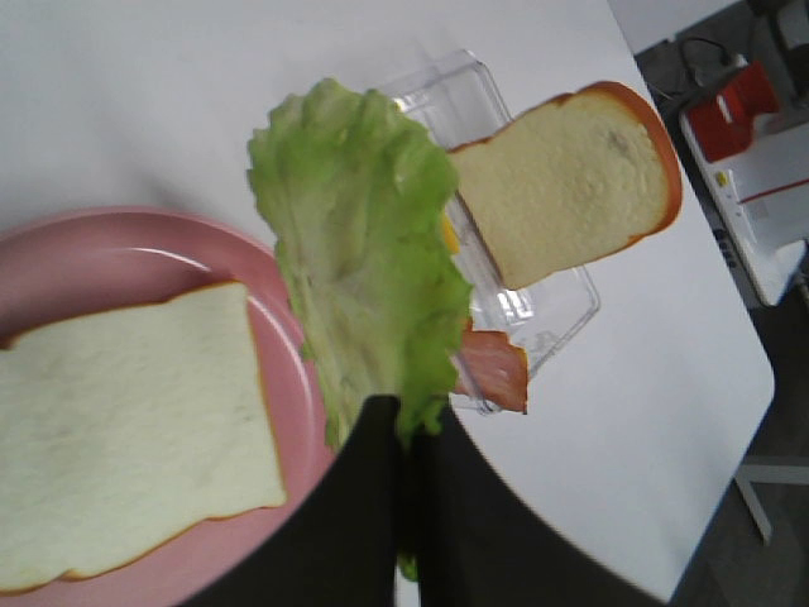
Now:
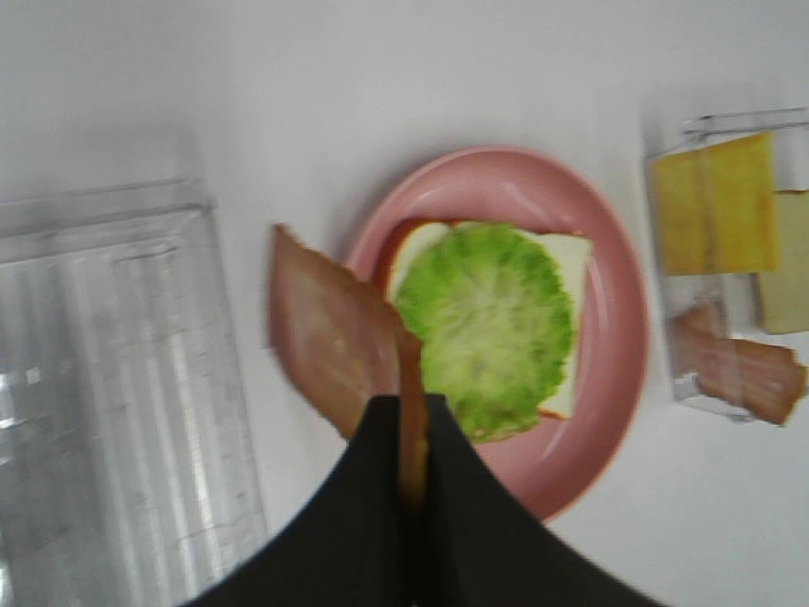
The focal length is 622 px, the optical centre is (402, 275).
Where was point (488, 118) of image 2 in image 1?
[61, 170]
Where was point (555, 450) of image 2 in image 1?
hidden
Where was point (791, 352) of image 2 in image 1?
[504, 335]
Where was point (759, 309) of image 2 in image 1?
[495, 267]
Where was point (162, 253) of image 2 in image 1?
out of view
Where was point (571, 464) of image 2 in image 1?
hidden
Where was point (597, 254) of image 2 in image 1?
[268, 292]
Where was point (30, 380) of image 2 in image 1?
out of view
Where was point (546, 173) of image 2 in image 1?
[154, 223]
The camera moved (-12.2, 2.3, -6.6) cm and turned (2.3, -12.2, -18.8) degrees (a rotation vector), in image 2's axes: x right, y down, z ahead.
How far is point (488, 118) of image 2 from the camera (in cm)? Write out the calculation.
In image 1: (61, 170)
Lens distortion: small
With the camera's turn undone = (61, 170) rotated by (-2.3, 12.2, 18.8) degrees = (259, 128)
Disparity in x = 259 − 488 = -229 px
Pixels from centre = 259 − 402 = -143 px
Depth = (focal length × move right − pixels from centre × move ahead) ÷ disparity = (622 × (-12.2) − (-143) × (-6.6)) ÷ (-229) = (-7588.4 − 943.8) ÷ (-229) = -8532.2 ÷ (-229) = 37.3 cm
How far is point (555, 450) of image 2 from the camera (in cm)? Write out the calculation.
In image 1: hidden, so can't triangulate
Depth by eye ≈ 37.8 cm
